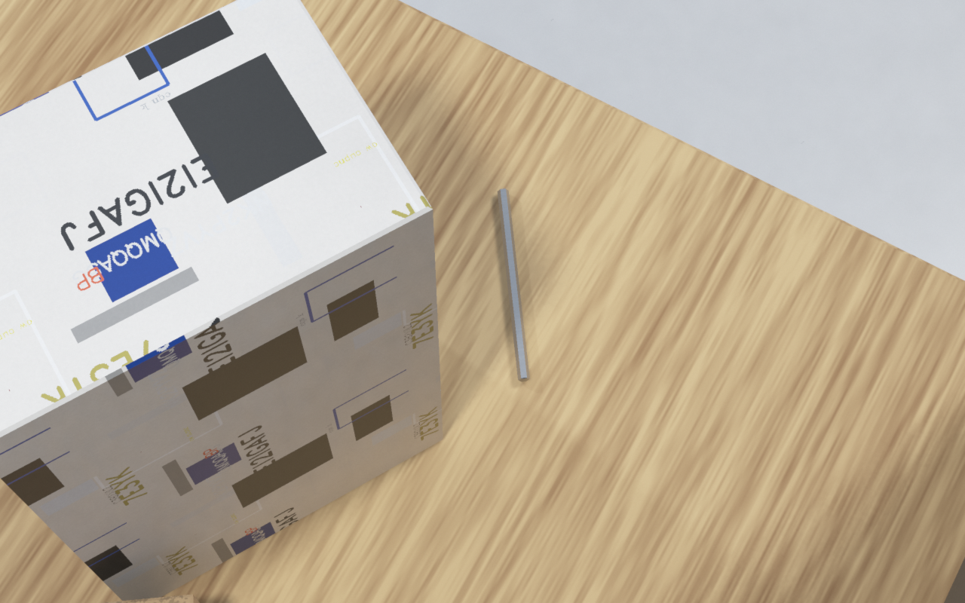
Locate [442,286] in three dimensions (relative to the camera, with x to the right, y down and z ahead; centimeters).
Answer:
(-1.2, -0.5, 50.7)

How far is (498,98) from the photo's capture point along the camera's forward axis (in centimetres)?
53.2

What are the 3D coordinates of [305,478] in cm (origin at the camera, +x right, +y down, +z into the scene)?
(-4.9, 4.9, 44.7)

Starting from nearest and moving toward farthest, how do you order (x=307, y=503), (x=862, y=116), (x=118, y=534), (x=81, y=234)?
(x=81, y=234), (x=118, y=534), (x=307, y=503), (x=862, y=116)

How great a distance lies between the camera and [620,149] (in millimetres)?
525

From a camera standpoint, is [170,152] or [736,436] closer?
[170,152]

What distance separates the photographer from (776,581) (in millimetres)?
474

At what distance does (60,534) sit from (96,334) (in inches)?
3.07

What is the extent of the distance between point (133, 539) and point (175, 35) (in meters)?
0.135

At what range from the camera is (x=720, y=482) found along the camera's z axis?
485 mm

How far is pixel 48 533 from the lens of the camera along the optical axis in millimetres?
477

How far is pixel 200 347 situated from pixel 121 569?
0.120 m

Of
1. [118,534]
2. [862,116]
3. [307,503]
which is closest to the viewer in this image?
[118,534]

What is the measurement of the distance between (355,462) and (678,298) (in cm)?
11.7

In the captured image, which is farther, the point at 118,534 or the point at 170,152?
the point at 118,534

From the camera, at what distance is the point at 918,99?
1599 millimetres

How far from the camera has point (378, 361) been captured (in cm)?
39.7

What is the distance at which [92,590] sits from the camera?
1.546 ft

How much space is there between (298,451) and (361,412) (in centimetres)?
1.9

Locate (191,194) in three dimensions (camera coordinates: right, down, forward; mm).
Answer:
(-60, -22, 335)

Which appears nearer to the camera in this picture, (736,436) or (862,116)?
(736,436)

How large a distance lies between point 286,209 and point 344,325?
4.0 cm

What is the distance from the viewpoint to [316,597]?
1.545ft
